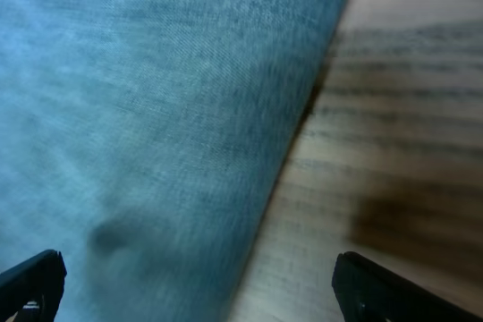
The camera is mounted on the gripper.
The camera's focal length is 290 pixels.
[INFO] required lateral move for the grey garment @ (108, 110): left
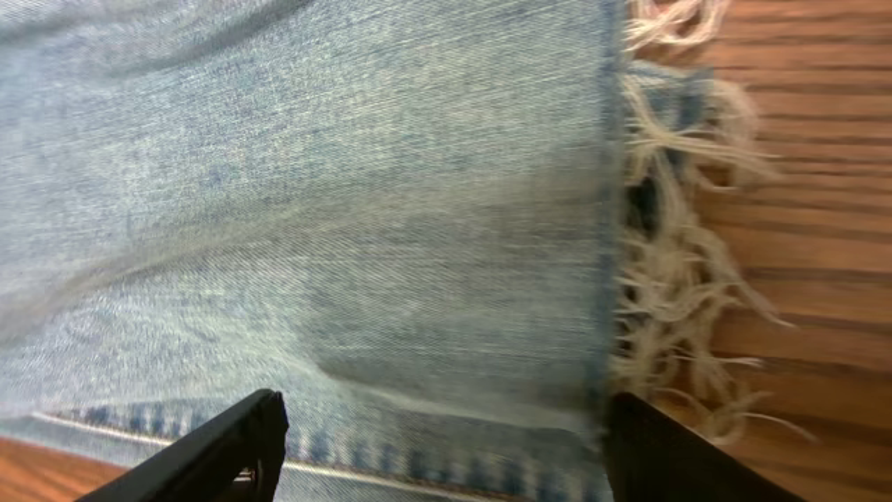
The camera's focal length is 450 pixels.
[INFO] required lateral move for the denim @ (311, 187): left
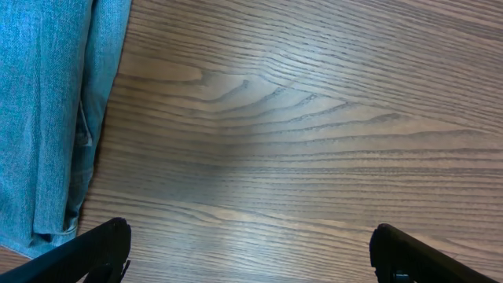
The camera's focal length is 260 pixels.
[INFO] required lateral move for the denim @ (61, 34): left
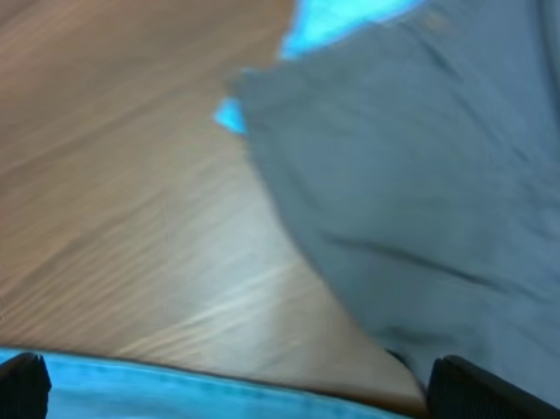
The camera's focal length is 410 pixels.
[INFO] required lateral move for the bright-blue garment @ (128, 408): left
